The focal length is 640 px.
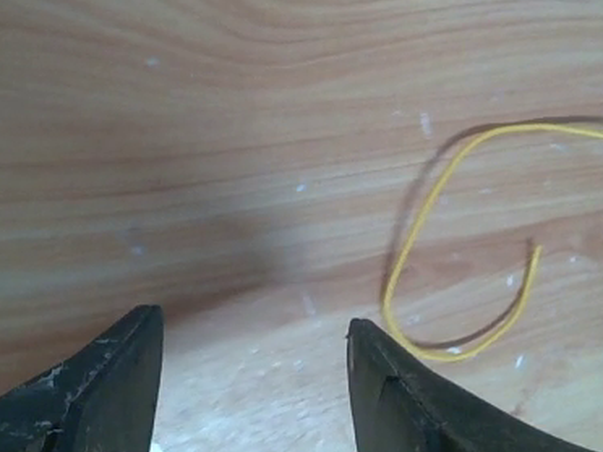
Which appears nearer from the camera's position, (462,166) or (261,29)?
(261,29)

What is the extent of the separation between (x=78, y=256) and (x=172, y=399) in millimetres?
44

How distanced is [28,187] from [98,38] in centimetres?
3.6

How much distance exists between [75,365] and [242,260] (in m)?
0.063

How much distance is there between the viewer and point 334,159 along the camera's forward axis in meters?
0.170

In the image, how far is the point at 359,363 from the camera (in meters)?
0.129

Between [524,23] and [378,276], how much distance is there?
8.8 centimetres

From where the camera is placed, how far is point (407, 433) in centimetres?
8.8

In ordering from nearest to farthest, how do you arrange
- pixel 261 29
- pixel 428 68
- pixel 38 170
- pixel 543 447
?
1. pixel 543 447
2. pixel 38 170
3. pixel 261 29
4. pixel 428 68

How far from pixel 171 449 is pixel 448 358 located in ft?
0.299

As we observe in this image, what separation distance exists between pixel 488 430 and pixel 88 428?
0.176 feet

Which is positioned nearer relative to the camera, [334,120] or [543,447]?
[543,447]

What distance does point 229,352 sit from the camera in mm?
162

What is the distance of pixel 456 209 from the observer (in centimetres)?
19.3

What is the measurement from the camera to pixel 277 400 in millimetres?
172

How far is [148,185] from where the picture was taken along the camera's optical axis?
0.478 feet

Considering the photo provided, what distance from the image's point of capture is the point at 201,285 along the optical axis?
0.511ft

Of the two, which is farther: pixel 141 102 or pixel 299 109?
pixel 299 109

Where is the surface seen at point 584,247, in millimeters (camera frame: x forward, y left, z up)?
(225, -97, -7)

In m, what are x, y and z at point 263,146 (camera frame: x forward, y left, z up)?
(0.159, 0.010, 0.020)

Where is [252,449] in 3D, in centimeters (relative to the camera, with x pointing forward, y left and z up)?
(17.0, 1.4, -6.1)

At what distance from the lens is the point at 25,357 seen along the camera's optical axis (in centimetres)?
13.7

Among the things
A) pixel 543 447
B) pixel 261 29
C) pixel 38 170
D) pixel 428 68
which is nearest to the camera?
pixel 543 447
